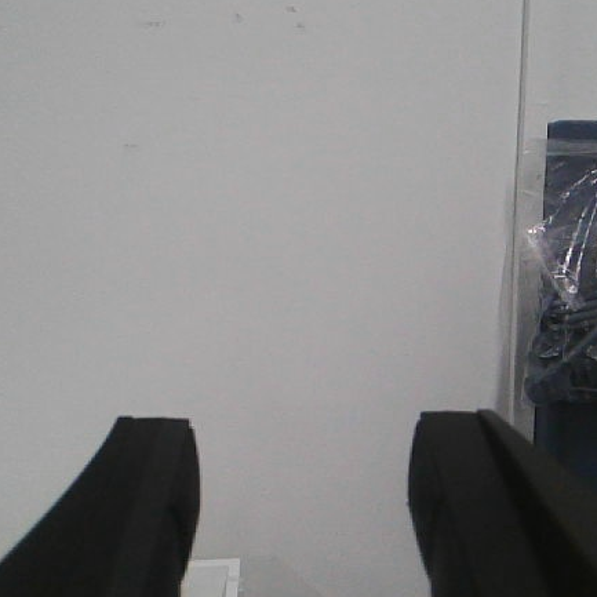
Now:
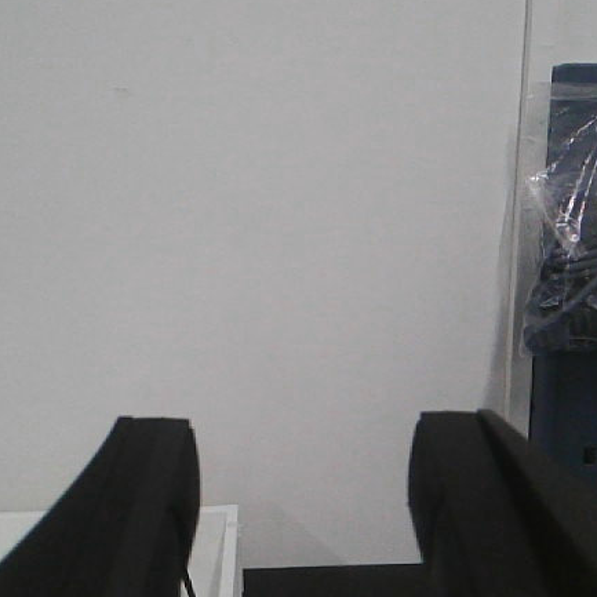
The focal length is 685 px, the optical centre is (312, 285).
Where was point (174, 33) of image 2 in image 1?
[182, 92]
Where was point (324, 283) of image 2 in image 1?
[327, 332]
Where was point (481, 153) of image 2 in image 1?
[480, 206]
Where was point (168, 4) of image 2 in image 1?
[177, 65]
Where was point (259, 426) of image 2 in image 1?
[262, 477]
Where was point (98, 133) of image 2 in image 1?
[107, 186]
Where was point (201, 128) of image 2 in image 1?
[207, 182]
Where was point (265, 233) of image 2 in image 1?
[268, 283]
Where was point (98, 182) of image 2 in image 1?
[106, 234]
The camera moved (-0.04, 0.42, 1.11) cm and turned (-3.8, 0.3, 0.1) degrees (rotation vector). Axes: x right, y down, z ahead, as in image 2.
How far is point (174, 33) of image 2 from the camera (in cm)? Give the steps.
Match in image 1: (182, 92)
Lens distortion: small
With the camera's turn undone = (182, 92) rotated by (3.8, -0.3, -0.1) degrees = (175, 42)
Shift in y = 42 − 33 = 9 px, too small to triangulate
Depth ≈ 67.3 cm
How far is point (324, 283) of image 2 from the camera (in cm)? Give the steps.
Match in image 1: (327, 332)
Lens distortion: small
With the camera's turn undone = (327, 332) rotated by (3.8, -0.3, -0.1) degrees = (323, 286)
Shift in y = 286 − 283 = 3 px, too small to triangulate
Depth ≈ 73.0 cm
